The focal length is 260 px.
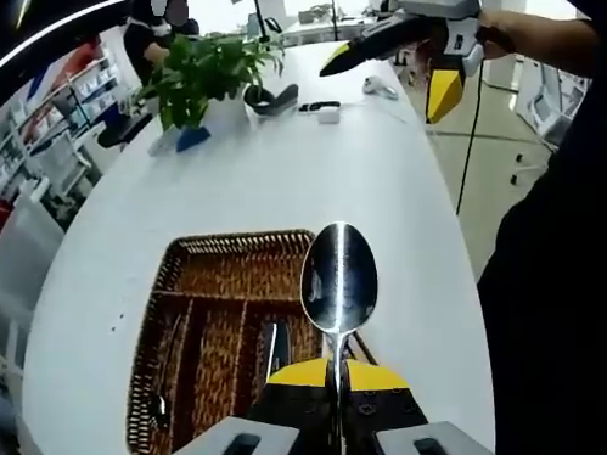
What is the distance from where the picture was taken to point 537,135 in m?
1.530

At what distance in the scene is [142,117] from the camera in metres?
1.414

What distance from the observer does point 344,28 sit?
2252mm

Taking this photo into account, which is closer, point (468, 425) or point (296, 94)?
point (468, 425)

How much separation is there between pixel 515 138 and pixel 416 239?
2.163 m

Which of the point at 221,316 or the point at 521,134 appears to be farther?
the point at 521,134

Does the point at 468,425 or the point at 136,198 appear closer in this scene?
the point at 468,425

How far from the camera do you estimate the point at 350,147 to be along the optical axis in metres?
0.529

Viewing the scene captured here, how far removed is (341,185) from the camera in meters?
0.459

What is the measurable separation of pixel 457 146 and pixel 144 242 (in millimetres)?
1932

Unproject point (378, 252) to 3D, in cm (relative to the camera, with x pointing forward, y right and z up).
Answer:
(35.7, 10.8, -3.6)

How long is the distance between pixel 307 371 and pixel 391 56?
0.311m

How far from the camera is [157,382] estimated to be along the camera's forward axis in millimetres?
280

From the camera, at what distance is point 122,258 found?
47.3cm

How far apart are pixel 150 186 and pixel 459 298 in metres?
0.753

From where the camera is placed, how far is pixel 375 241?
37.0cm

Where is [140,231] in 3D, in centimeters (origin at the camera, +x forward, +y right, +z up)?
(51.1, -38.2, -0.7)

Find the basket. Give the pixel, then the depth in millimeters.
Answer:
(223, 335), 315 millimeters
